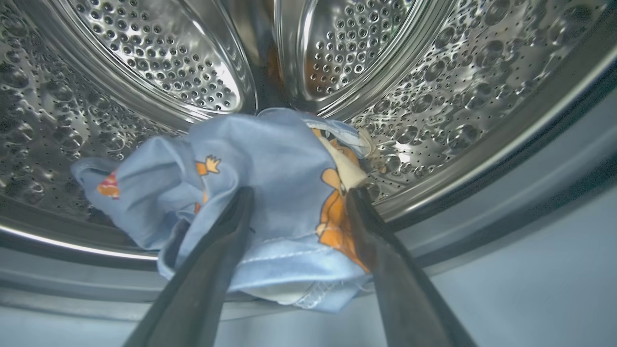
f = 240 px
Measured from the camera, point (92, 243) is 14.5 cm away.
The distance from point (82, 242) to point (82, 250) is 0.7 cm.
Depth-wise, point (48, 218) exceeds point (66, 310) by 2.9 cm.
